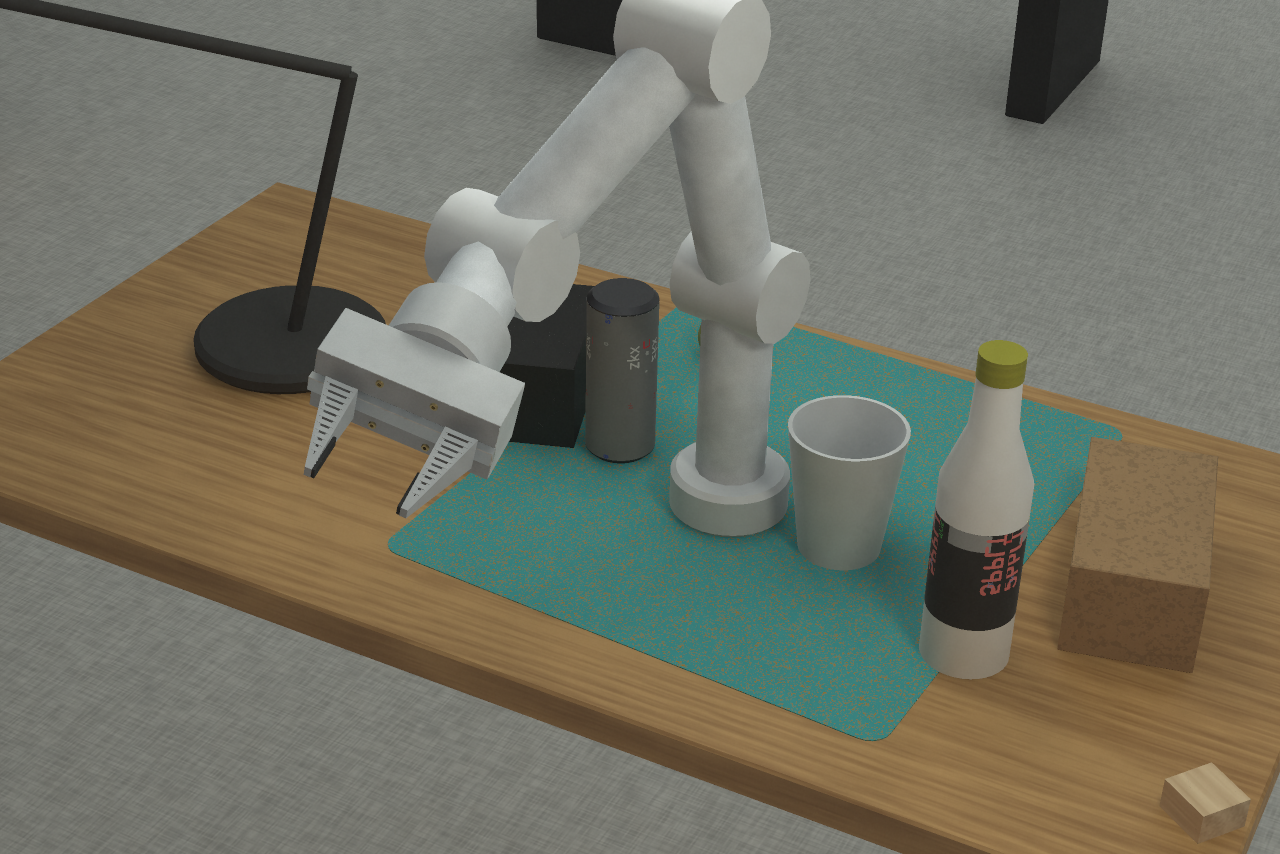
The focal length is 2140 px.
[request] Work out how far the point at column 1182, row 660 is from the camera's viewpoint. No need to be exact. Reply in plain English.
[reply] Close to 1.4 m.
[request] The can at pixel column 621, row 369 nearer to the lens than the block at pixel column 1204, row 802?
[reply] No.
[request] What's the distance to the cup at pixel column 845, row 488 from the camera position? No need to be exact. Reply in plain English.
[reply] Looks like 1.5 m.
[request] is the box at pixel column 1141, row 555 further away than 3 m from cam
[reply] No.
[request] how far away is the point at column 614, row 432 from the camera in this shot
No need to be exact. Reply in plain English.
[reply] That's 1.6 m.
